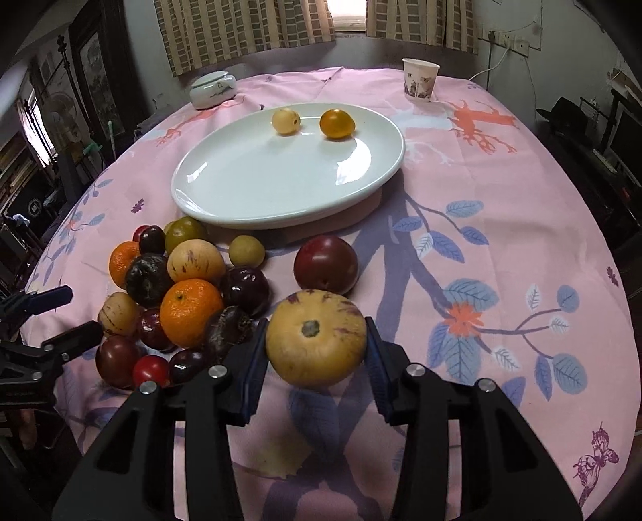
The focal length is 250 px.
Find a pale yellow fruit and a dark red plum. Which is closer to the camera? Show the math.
Pale yellow fruit: pixel (286, 120), depth ≈ 28.4 cm
Dark red plum: pixel (325, 264), depth ≈ 14.3 cm
Comparison: 14.3 < 28.4
Answer: dark red plum
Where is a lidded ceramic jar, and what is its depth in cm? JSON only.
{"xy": [212, 89], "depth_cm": 47.6}
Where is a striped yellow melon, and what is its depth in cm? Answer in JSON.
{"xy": [316, 336], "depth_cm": 9.5}
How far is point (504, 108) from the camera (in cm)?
34.2
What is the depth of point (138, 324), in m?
0.139
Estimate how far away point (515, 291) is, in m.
0.139
